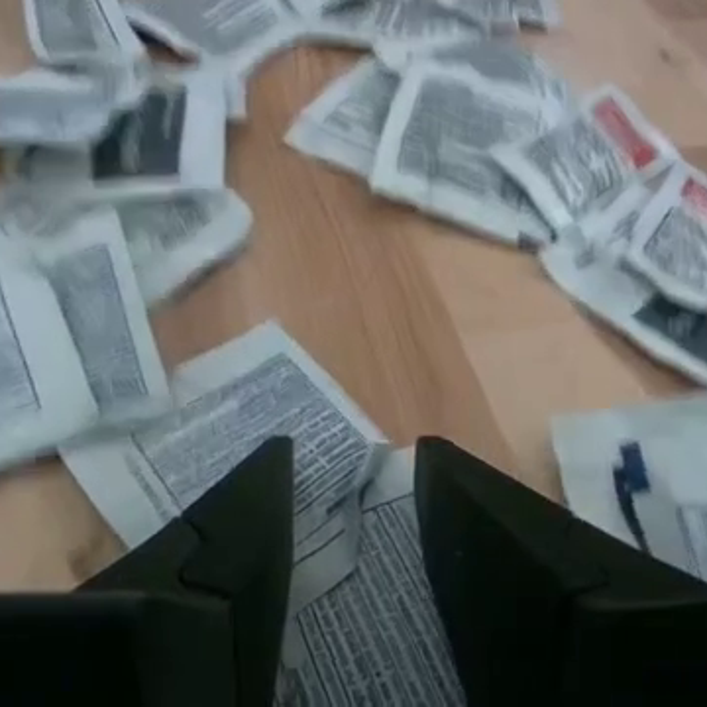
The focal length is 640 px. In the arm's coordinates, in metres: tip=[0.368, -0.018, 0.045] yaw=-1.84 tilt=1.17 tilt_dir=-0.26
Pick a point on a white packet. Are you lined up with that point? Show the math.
White packet: pixel (574, 165)
Where the gripper would land if lowered straight down: (359, 473)
Error right in the picture ≈ 0.061 m
Error up in the picture ≈ 0.086 m
Picture right, in the arm's axes = (cos(yaw), sin(yaw)) = (cos(-1.84), sin(-1.84)) = (-0.266, -0.964)
Picture up, in the arm's axes = (-sin(yaw), cos(yaw)) = (0.964, -0.266)
Move = error right * picture right + error up * picture up = 0.061 * (-0.266, -0.964) + 0.086 * (0.964, -0.266) = (0.067, -0.082) m
Goal = tip + move = (0.368, -0.018) + (0.067, -0.082) = (0.435, -0.100) m
Distance to move = sqrt(0.067^2 + (-0.082)^2) = 0.106 m
Lined up (within 0.02 m)? 0.106 >= 0.02, so no
